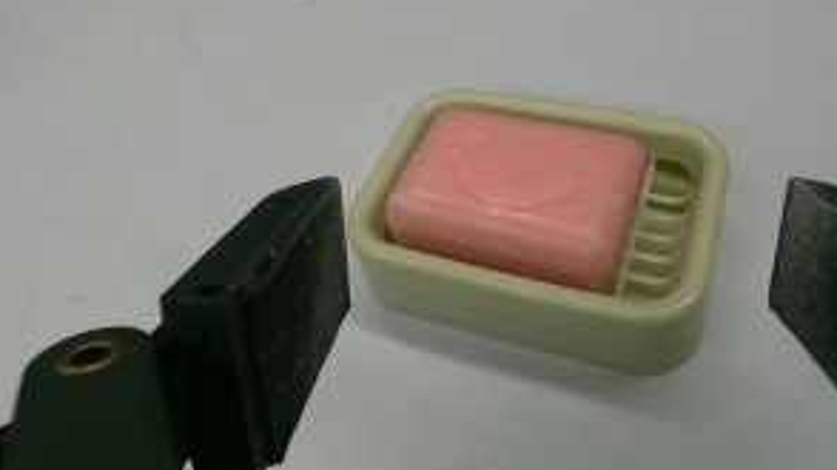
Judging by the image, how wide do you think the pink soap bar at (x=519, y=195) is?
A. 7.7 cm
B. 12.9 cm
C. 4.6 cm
A
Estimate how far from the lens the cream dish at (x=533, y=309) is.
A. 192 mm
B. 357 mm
A
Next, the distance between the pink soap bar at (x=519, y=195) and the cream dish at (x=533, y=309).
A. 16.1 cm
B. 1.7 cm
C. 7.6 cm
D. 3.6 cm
D
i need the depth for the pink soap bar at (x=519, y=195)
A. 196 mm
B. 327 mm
A
